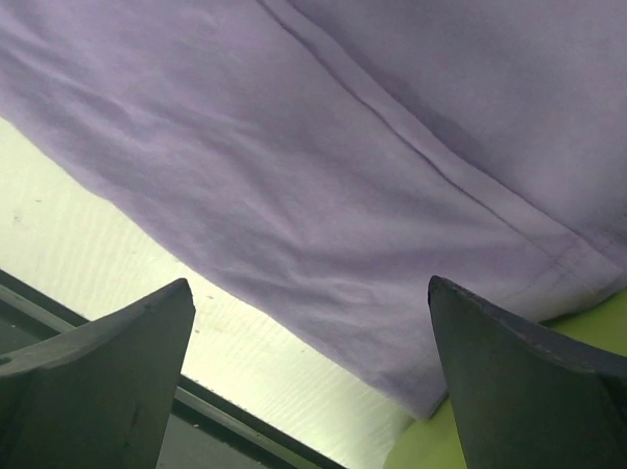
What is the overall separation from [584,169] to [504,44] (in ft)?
0.192

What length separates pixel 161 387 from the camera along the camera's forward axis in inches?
4.62

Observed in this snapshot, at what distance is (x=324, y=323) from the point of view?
0.212 metres

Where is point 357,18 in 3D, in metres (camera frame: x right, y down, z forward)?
(0.016, -0.078, 0.147)

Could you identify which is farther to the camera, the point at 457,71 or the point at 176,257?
the point at 176,257

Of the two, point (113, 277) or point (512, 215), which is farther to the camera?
point (113, 277)

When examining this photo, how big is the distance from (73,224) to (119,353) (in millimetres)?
147

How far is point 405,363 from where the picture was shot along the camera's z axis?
21.7 centimetres

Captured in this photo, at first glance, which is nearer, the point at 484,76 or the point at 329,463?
the point at 484,76

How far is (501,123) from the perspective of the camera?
15.5 centimetres

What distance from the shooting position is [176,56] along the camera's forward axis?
0.531 ft

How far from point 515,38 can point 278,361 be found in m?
0.192

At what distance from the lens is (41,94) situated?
178 millimetres

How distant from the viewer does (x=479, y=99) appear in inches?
5.99

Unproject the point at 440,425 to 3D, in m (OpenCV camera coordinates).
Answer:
(0.066, 0.099, 0.207)

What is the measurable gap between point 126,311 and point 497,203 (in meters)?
0.144

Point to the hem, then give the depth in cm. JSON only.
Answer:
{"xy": [398, 140], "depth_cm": 16.4}

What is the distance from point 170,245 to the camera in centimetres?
20.6
